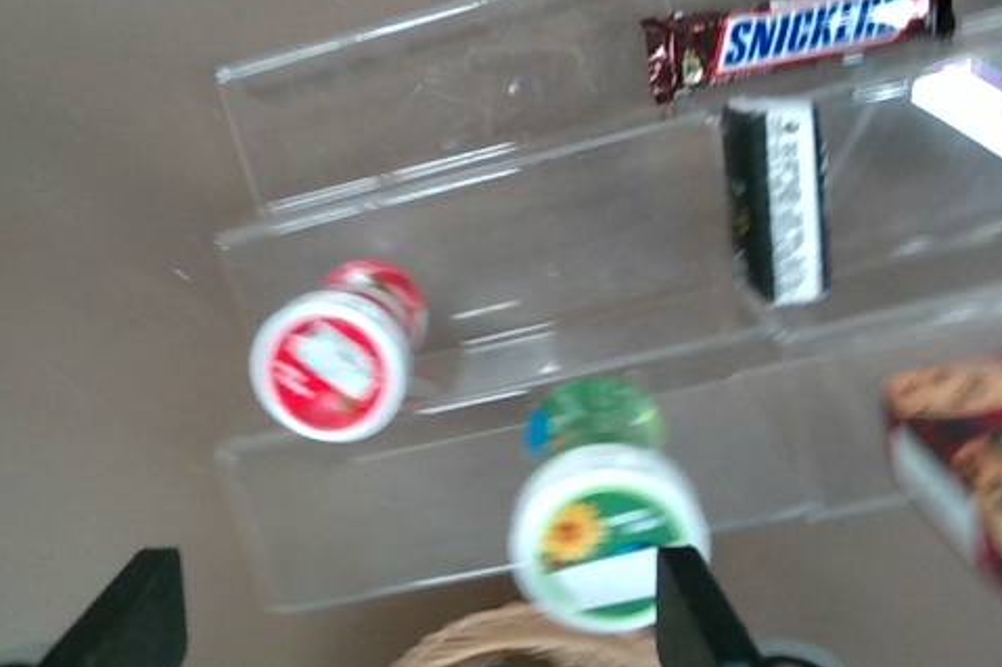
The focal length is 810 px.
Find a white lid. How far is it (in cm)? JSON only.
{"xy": [605, 504], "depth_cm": 23.3}
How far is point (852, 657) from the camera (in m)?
0.494
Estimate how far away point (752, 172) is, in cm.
30.2
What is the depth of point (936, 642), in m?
0.487
